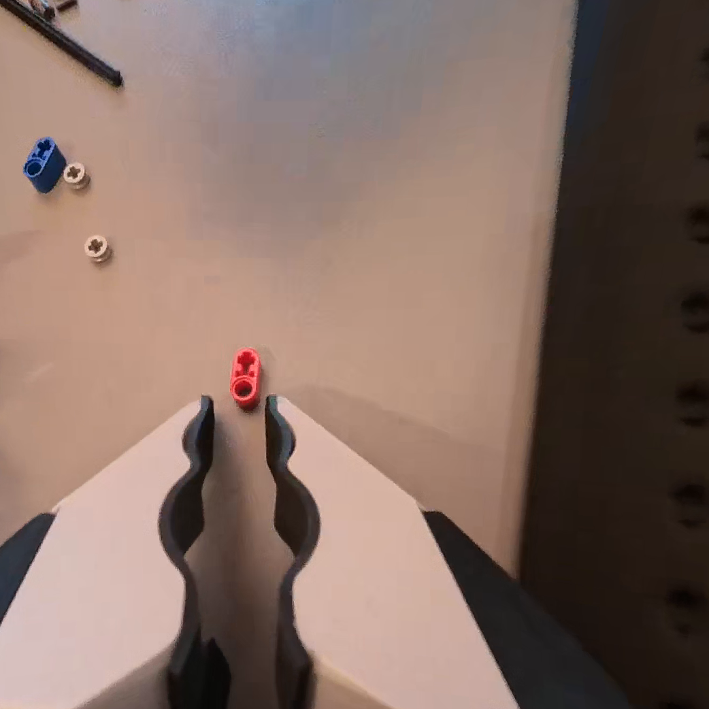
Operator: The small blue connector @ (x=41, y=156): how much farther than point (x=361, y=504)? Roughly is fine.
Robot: 8 centimetres.
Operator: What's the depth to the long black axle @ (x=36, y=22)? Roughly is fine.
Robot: 20 centimetres.
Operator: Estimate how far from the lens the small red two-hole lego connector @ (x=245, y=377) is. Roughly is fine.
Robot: 15 centimetres.
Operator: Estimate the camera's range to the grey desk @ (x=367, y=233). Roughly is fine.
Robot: 17 centimetres.
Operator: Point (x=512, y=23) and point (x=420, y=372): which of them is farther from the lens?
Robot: Point (x=512, y=23).
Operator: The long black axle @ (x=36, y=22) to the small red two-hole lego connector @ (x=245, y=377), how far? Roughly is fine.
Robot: 16 centimetres.
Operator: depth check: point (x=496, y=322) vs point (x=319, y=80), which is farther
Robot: Point (x=319, y=80).
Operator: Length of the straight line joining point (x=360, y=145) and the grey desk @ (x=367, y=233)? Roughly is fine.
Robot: 3 centimetres.
